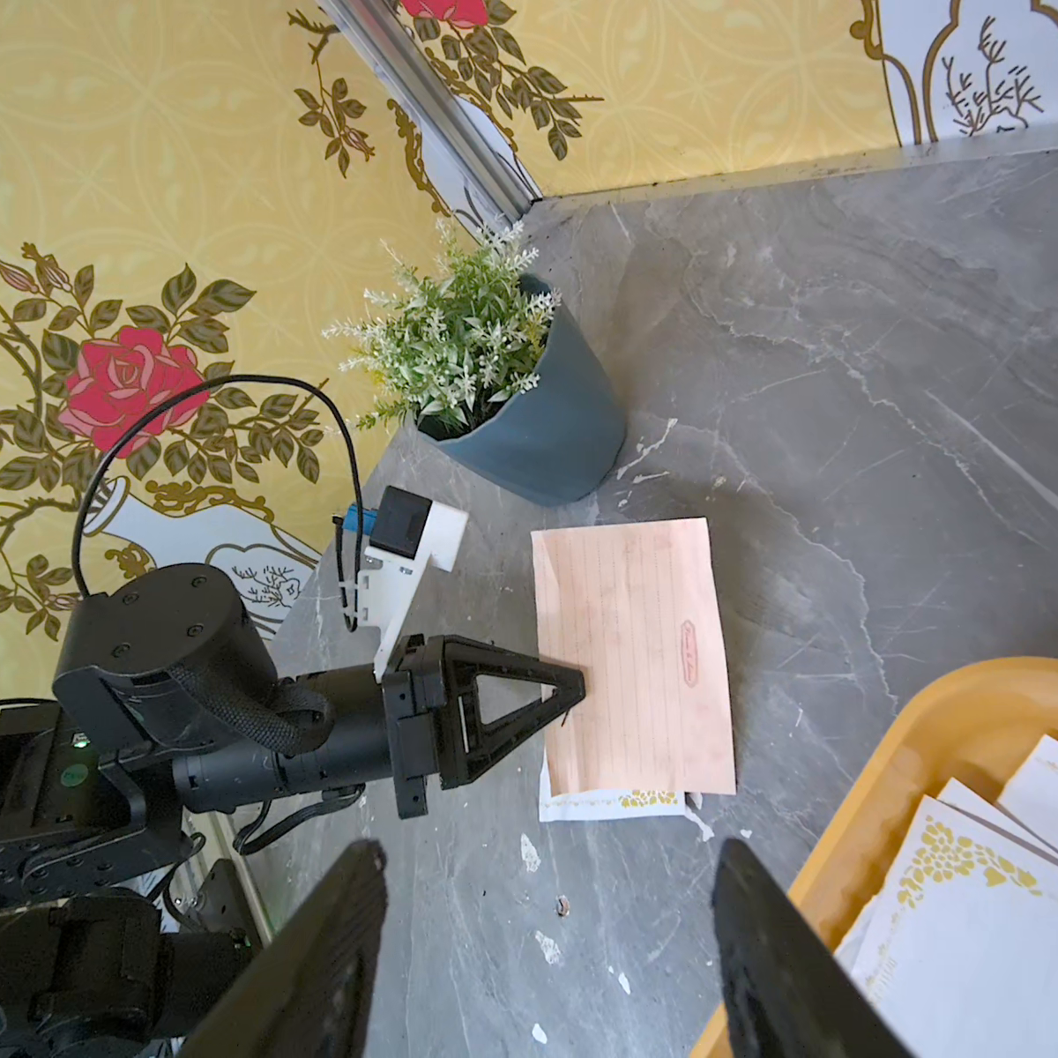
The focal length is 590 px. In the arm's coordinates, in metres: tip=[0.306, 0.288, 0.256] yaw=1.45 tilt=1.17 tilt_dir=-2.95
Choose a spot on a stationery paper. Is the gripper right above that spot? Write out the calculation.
Stationery paper: at (1017, 964)
Where the gripper would land: (858, 940)
Error right in the image ~ 0.052 m
Error up in the image ~ -0.008 m
Image right, in the arm's axes = (cos(yaw), sin(yaw)) = (cos(1.45), sin(1.45)) = (0.121, 0.993)
Image up, in the arm's axes = (-sin(yaw), cos(yaw)) = (-0.993, 0.121)
Move = error right * image right + error up * image up = 0.052 * (0.121, 0.993) + (-0.008) * (-0.993, 0.121) = (0.014, 0.051) m
Target = tip + move = (0.306, 0.288) + (0.014, 0.051) = (0.320, 0.339) m
Distance to move = sqrt(0.014**2 + 0.051**2) = 0.053 m
Lined up (within 0.02 m)? 0.053 >= 0.02, so no
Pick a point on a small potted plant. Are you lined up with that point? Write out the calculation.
Small potted plant: at (475, 354)
Where the gripper would land: (858, 940)
Error right in the image ~ -0.110 m
Error up in the image ~ 0.280 m
Image right, in the arm's axes = (cos(yaw), sin(yaw)) = (cos(1.45), sin(1.45)) = (0.121, 0.993)
Image up, in the arm's axes = (-sin(yaw), cos(yaw)) = (-0.993, 0.121)
Move = error right * image right + error up * image up = -0.110 * (0.121, 0.993) + 0.280 * (-0.993, 0.121) = (-0.291, -0.075) m
Target = tip + move = (0.306, 0.288) + (-0.291, -0.075) = (0.015, 0.213) m
Distance to move = sqrt((-0.291)**2 + (-0.075)**2) = 0.301 m
Lined up (within 0.02 m)? 0.301 >= 0.02, so no
